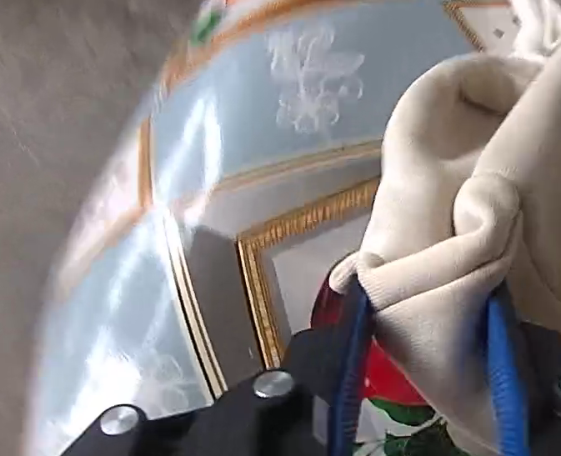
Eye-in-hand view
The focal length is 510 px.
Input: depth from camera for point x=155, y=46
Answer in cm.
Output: 85.6 cm
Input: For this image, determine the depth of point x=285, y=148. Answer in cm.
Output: 16.6 cm
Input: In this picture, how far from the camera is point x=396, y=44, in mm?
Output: 194 mm
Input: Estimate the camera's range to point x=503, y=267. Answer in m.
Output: 0.103 m
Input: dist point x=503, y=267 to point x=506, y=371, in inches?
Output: 1.2 in
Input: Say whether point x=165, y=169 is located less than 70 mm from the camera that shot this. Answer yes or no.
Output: no
